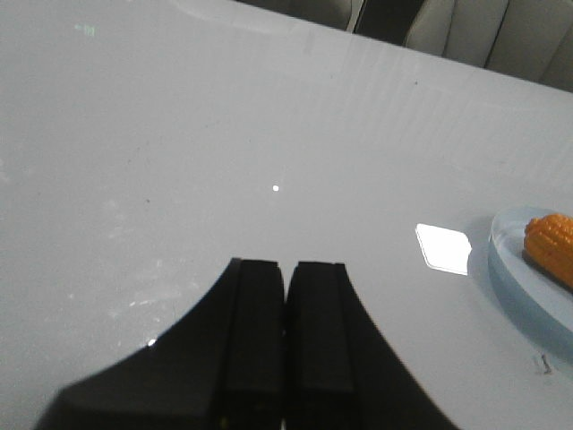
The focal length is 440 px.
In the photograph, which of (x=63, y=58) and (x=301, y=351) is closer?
(x=301, y=351)

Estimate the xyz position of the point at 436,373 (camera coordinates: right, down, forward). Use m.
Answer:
(0.097, 0.115, 0.287)

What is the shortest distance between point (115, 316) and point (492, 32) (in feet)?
3.529

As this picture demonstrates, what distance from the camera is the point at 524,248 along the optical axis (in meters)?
0.419

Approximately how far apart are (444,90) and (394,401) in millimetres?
829

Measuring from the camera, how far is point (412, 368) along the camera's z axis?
284mm

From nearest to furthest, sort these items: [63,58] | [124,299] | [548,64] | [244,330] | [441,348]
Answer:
[244,330]
[124,299]
[441,348]
[63,58]
[548,64]

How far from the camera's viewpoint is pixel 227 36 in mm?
769

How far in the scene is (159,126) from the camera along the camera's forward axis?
0.458 m

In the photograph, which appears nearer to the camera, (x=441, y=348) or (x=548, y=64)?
(x=441, y=348)

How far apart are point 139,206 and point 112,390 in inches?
11.73

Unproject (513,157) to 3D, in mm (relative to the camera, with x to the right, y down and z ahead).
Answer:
(322, -54, 630)

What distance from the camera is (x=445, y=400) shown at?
10.68 inches

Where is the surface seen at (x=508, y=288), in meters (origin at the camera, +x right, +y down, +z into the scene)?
(0.178, 0.075, 0.356)

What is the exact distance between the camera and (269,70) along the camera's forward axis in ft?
2.236

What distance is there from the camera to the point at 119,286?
281 millimetres

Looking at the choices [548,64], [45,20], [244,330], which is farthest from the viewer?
[548,64]

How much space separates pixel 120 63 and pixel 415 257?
17.01 inches

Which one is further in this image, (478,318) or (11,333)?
(478,318)

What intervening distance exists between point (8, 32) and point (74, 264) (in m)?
0.422

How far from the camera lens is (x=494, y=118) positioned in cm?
75.8

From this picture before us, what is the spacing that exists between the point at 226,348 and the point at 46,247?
25.9cm

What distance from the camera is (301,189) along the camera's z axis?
426mm
